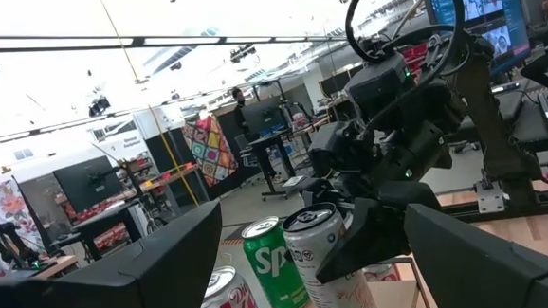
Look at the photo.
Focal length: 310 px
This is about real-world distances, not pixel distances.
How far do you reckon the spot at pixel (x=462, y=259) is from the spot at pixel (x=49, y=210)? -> 4982 mm.
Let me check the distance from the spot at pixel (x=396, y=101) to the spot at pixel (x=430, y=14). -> 776 mm.
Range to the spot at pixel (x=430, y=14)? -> 890 mm.
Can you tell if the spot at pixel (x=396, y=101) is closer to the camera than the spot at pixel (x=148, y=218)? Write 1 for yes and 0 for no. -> 1
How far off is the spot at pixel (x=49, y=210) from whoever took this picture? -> 4030 mm.
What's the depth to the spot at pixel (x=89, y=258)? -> 3027 mm.
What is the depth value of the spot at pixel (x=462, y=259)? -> 74 mm.
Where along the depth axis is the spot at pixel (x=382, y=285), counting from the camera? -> 387 mm.
